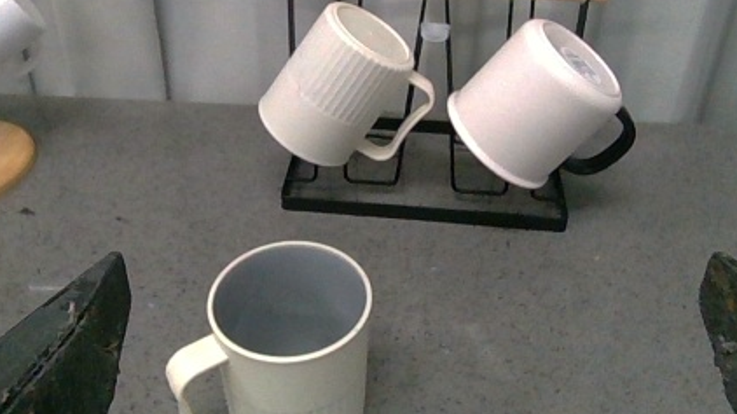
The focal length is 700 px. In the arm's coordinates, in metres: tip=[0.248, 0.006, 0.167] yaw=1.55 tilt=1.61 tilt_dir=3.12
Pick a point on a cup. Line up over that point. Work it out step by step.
Cup: at (290, 303)
Going straight down, the gripper lands: below the picture
Error right in the picture ≈ -0.045 m
Error up in the picture ≈ 0.231 m
Picture right, in the arm's axes = (cos(yaw), sin(yaw)) = (cos(1.55), sin(1.55)) = (0.021, 1.000)
Picture up, in the arm's axes = (-sin(yaw), cos(yaw)) = (-1.000, 0.021)
Move = error right × picture right + error up × picture up = -0.045 × (0.021, 1.000) + 0.231 × (-1.000, 0.021) = (-0.232, -0.040) m
New position = tip + move = (0.248, 0.006) + (-0.232, -0.040) = (0.016, -0.034) m
Length of the move = √((-0.232)² + (-0.040)²) = 0.235 m
Lined up before moving (within 0.02 m)? 0.235 ≥ 0.02, so no
